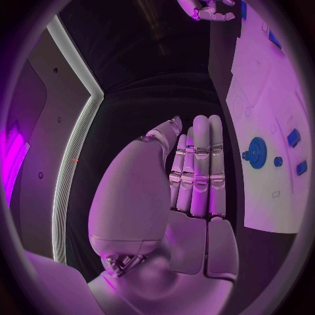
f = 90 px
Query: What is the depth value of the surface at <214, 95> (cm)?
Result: 61.6 cm.
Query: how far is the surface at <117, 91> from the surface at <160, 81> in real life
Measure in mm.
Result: 699 mm.
